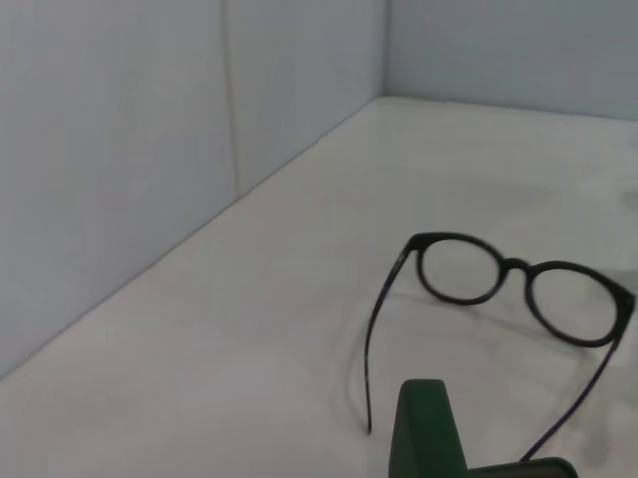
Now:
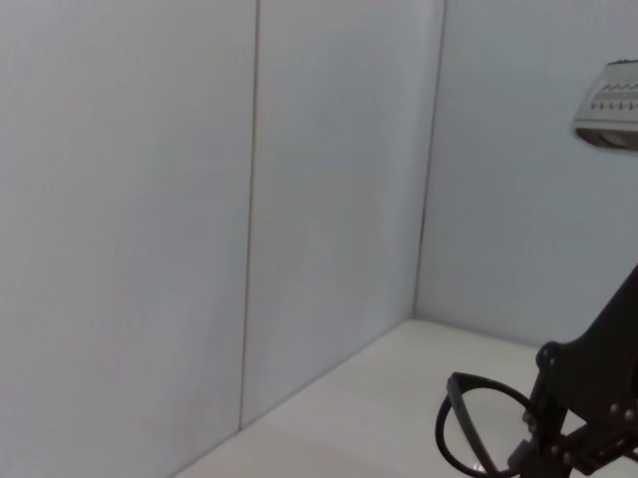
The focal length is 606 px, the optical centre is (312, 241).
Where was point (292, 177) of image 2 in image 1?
out of view
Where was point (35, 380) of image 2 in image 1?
[62, 158]
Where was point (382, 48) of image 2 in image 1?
out of view
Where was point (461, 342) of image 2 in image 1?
[427, 110]
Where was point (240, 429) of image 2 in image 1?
[238, 200]
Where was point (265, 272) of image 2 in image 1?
[239, 54]
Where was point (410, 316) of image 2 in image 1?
[380, 93]
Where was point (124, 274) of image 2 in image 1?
[114, 60]
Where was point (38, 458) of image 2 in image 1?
[79, 223]
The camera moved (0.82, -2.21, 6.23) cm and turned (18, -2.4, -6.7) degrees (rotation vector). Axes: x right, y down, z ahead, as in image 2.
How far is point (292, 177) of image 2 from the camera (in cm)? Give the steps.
Match in image 1: out of view, so can't triangulate
Estimated depth ≈ 52.5 cm
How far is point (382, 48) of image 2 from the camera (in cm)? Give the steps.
Match in image 1: out of view, so can't triangulate
Estimated depth ≈ 63.8 cm
